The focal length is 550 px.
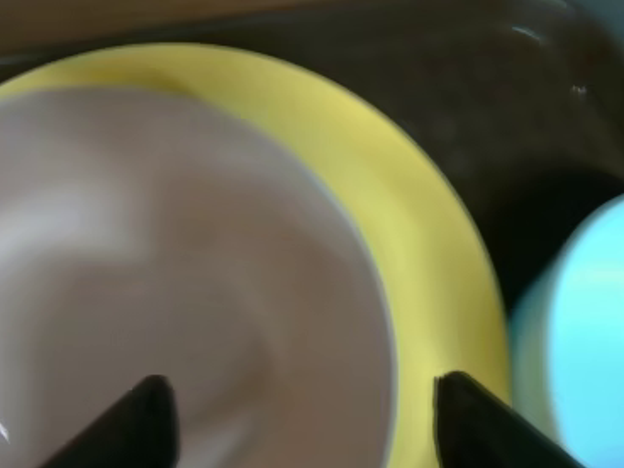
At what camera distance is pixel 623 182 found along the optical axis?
0.224 m

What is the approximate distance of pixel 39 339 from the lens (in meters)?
0.141

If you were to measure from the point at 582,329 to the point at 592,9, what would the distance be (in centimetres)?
14.5

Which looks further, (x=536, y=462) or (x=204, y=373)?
(x=204, y=373)

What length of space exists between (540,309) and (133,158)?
117 mm

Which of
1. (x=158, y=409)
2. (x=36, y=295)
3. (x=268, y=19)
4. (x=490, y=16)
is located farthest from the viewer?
(x=490, y=16)

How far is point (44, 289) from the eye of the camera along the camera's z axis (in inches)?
5.68

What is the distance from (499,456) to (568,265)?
92 mm

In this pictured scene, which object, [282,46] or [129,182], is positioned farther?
[282,46]

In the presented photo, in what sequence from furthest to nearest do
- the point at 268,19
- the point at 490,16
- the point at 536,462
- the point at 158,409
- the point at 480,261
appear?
the point at 490,16 → the point at 268,19 → the point at 480,261 → the point at 158,409 → the point at 536,462

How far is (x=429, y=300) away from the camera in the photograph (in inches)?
6.92

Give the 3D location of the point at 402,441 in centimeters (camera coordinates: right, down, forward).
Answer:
(2.6, 5.9, 16.1)

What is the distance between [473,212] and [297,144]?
70 mm

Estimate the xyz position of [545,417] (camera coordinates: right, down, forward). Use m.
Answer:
(0.058, 0.045, 0.139)

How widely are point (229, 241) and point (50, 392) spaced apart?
0.060m

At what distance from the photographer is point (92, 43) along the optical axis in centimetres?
19.2

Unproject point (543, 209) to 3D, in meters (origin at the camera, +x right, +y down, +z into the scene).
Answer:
(0.088, -0.010, 0.211)

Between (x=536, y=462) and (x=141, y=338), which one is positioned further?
(x=141, y=338)

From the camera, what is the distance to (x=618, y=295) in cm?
19.4

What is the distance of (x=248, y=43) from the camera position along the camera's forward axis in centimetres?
20.4

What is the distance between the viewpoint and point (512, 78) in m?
0.230

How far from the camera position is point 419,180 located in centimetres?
18.0
